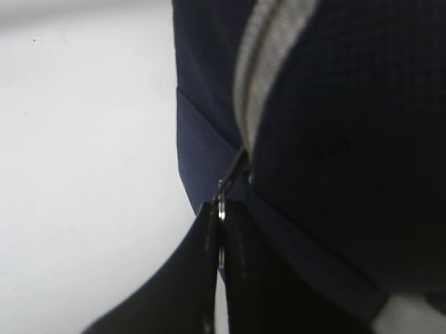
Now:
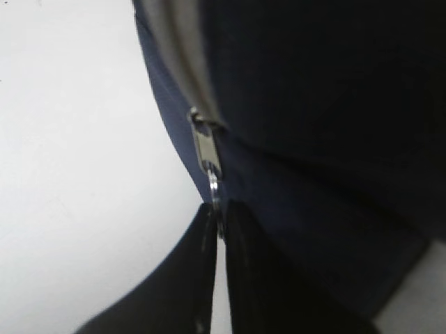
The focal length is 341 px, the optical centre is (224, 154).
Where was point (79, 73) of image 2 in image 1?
[99, 111]
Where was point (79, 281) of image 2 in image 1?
[89, 308]
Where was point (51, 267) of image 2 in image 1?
[64, 293]
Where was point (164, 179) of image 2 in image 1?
[173, 217]
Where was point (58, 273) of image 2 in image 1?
[71, 298]
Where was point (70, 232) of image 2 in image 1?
[84, 261]
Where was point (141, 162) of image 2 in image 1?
[152, 199]
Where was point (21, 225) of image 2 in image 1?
[38, 250]
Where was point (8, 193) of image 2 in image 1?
[27, 219]
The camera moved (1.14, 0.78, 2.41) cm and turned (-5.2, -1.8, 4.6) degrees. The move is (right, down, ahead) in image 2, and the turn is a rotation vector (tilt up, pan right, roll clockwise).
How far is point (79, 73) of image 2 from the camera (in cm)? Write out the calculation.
In image 1: (99, 111)
Lens distortion: small
With the camera's turn undone = (99, 111) rotated by (5.2, 1.8, -4.6) degrees = (105, 90)
Parallax in x = 105 - 79 = 26 px
Pixels from centre = 105 - 224 = -119 px
Depth = (focal length * move right - pixels from centre * move ahead) / parallax = (341 * 1.14 - (-119) * 2.41) / 26 = (388.74 - (-286.79)) / 26 = 675.53 / 26 = 26.0 cm
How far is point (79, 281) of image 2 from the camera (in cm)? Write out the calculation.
In image 1: (89, 308)
Lens distortion: small
With the camera's turn undone = (89, 308) rotated by (5.2, 1.8, -4.6) degrees = (117, 280)
Parallax in x = 117 - 79 = 38 px
Pixels from centre = 117 - 224 = -107 px
Depth = (focal length * move right - pixels from centre * move ahead) / parallax = (341 * 1.14 - (-107) * 2.41) / 38 = (388.74 - (-257.87)) / 38 = 646.61 / 38 = 17.0 cm
